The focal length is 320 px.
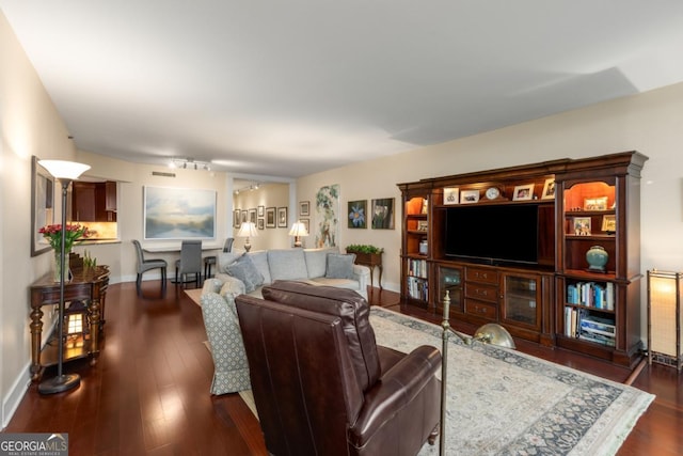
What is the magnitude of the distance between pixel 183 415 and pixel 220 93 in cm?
281

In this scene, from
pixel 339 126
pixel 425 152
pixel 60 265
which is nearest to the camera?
pixel 60 265

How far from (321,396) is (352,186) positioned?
228 inches

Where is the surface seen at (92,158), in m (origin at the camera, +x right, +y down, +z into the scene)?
(-4.72, -1.31, 6.00)

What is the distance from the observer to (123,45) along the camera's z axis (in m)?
2.35

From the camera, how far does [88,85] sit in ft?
9.98

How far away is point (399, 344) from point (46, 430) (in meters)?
2.85

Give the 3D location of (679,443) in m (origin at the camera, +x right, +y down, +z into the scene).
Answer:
(2.03, 1.29, 1.90)

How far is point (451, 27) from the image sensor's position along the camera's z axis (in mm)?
2152

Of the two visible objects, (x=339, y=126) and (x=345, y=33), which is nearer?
(x=345, y=33)

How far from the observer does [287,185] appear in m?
9.26

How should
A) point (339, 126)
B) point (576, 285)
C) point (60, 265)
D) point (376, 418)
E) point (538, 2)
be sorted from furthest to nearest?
point (339, 126)
point (576, 285)
point (60, 265)
point (538, 2)
point (376, 418)

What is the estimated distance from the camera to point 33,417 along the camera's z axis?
210cm

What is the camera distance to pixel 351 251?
6.45m

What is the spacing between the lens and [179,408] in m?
2.21

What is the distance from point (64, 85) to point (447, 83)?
144 inches

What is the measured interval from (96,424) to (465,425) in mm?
2359

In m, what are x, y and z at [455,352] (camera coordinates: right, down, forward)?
(1.12, 1.23, 3.12)

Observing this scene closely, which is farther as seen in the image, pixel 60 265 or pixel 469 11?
pixel 60 265

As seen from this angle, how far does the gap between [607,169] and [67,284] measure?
509cm

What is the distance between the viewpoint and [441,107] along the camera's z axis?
3576 millimetres

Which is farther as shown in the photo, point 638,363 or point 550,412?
point 638,363

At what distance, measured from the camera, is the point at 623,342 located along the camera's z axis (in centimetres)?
294
